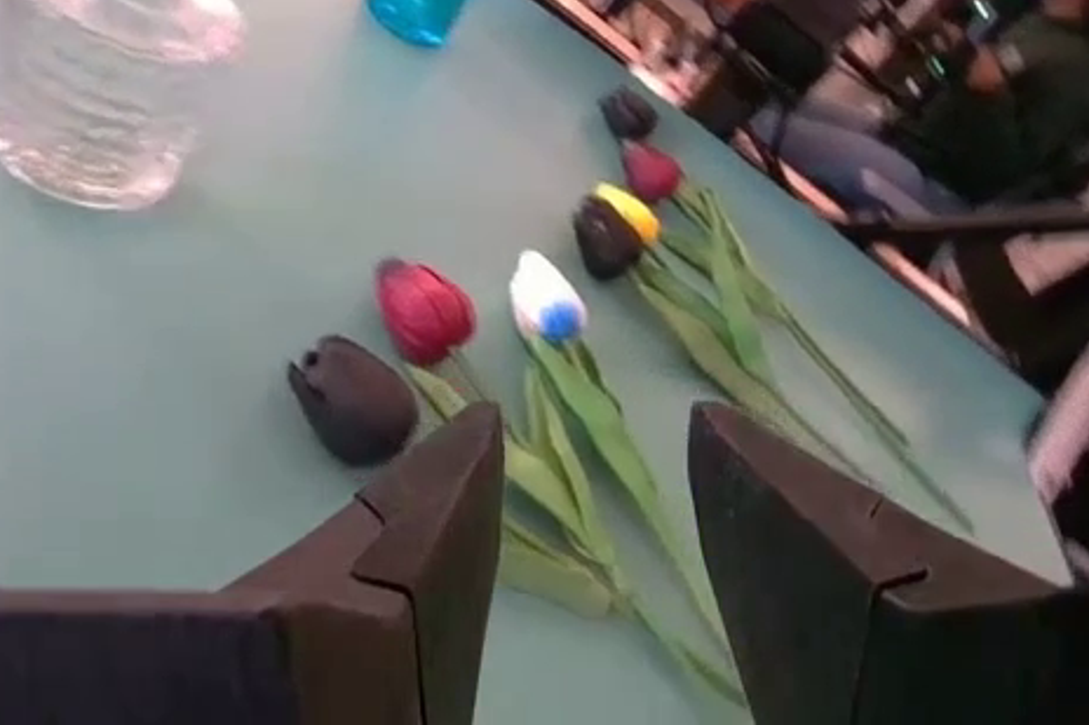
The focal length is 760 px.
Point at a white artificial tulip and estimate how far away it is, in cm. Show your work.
Location: (548, 306)
Endpoints: (514, 318), (569, 281)
Size in pixels = √((569 - 514)² + (318 - 281)²) = 66 px
Actual size ≈ 3.0 cm
Distance from the camera = focal length · actual size / size in pixels = 760 · 3.0 / 66 = 34.5 cm
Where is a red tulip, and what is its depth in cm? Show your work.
Location: (423, 303)
Endpoints: (377, 268), (455, 346)
Size in pixels = √((455 - 377)² + (346 - 268)²) = 110 px
Actual size ≈ 4.6 cm
Distance from the camera = focal length · actual size / size in pixels = 760 · 4.6 / 110 = 31.8 cm
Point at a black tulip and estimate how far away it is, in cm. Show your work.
Location: (355, 397)
Endpoints: (316, 433), (391, 369)
Size in pixels = √((391 - 316)² + (433 - 369)²) = 99 px
Actual size ≈ 3.2 cm
Distance from the camera = focal length · actual size / size in pixels = 760 · 3.2 / 99 = 24.6 cm
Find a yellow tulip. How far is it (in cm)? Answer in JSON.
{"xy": [627, 205], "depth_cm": 44.5}
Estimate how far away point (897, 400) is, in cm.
53.8
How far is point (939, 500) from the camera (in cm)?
47.7
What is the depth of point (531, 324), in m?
0.348
